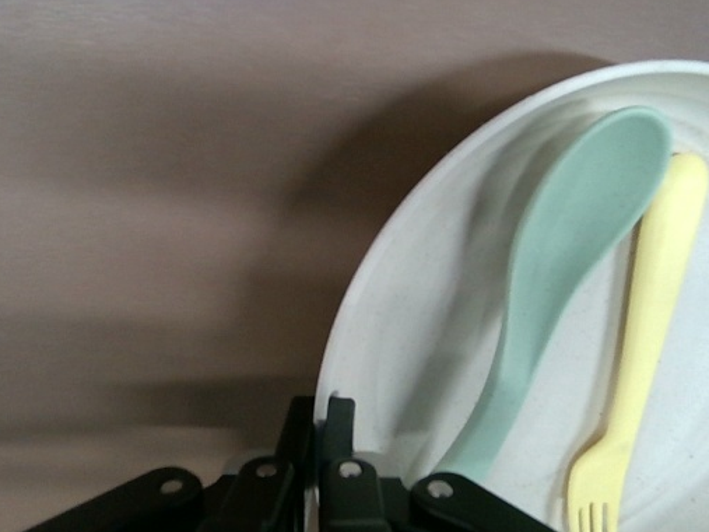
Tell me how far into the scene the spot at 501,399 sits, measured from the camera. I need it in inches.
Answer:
6.5 inches
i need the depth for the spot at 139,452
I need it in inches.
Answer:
6.5 inches
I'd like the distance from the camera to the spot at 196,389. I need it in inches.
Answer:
6.5 inches
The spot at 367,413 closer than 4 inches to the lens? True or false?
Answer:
false
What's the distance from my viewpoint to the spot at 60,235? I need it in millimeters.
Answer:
139 millimeters
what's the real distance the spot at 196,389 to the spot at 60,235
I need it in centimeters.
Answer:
5.9 centimeters
